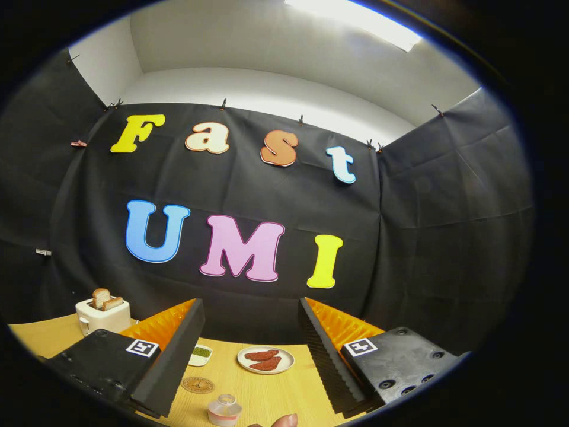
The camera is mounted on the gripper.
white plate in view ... Yes
